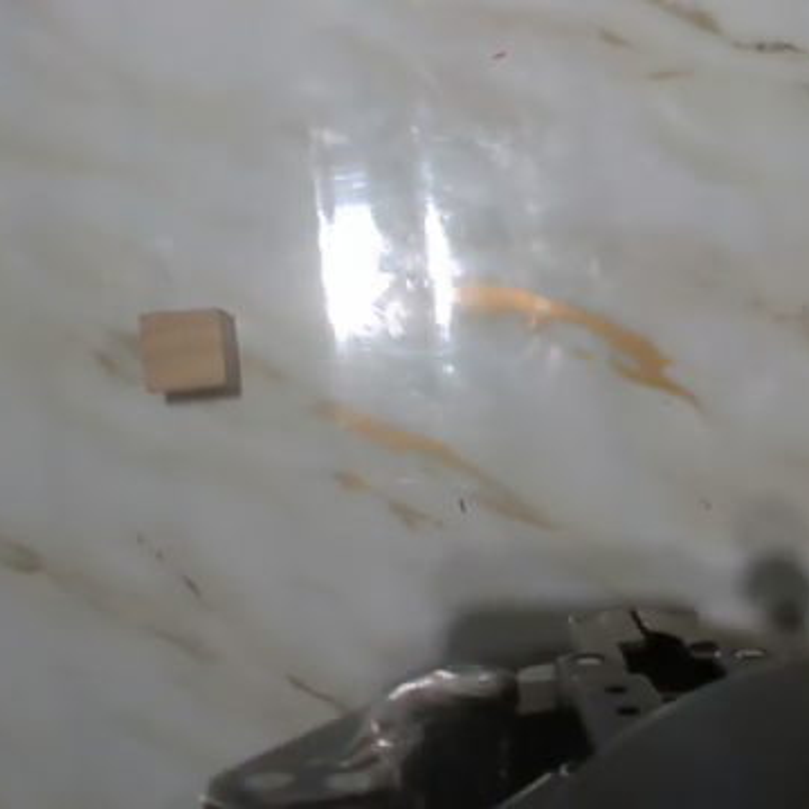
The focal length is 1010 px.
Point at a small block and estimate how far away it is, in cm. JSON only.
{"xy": [189, 338], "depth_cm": 38.4}
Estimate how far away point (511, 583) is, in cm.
41.4
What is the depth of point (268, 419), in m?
0.413
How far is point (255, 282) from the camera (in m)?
0.414
